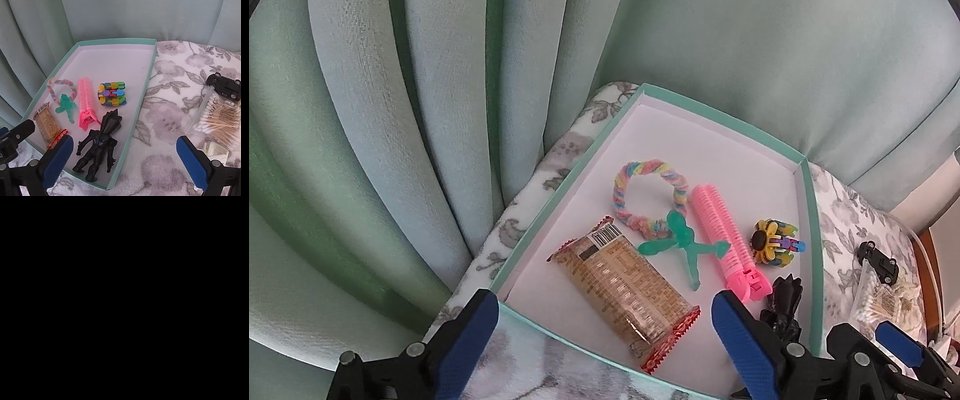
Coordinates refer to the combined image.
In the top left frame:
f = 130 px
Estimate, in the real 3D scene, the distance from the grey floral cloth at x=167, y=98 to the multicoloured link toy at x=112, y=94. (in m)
0.092 m
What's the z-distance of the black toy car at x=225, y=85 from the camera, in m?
0.161 m
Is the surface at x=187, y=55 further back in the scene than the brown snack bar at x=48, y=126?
yes
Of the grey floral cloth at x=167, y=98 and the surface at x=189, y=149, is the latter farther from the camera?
no
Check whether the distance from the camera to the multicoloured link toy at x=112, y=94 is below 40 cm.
yes
